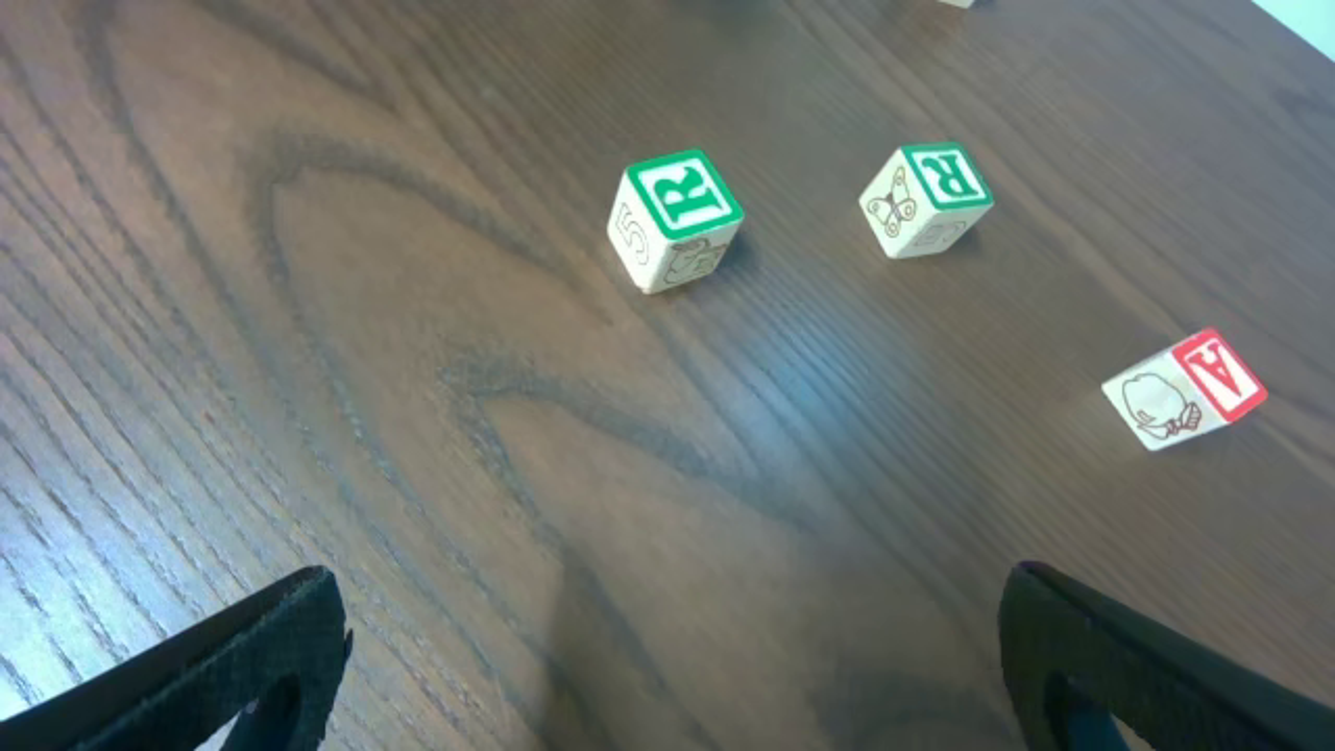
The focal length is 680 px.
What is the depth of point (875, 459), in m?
0.218
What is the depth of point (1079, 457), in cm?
24.0
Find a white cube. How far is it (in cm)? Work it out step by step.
Position in the image: (1190, 393)
Edges: (1166, 352), (1205, 430)
Apparent size = sqrt((1205 - 1166)^2 + (430 - 352)^2) = 87 px
Real size ≈ 3.0 cm
Distance = focal length * real size / apparent size = 680 * 3.0 / 87 = 23.4 cm
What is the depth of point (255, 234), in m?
0.198
